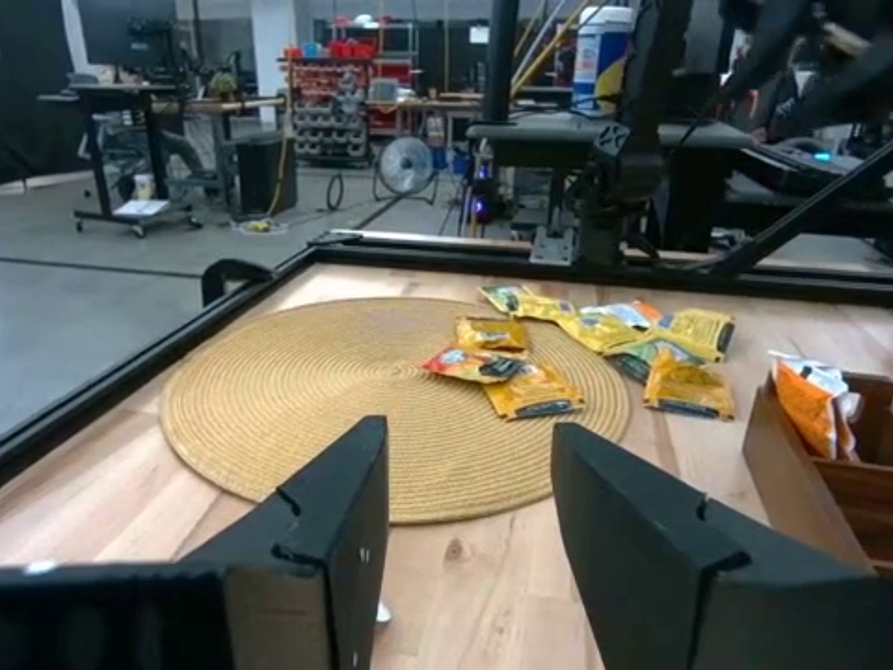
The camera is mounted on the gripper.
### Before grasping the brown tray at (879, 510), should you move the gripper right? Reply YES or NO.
YES.

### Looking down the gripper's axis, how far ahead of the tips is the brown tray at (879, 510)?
16.9 cm.

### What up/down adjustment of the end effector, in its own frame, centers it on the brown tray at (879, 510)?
Down: 13.6 cm.

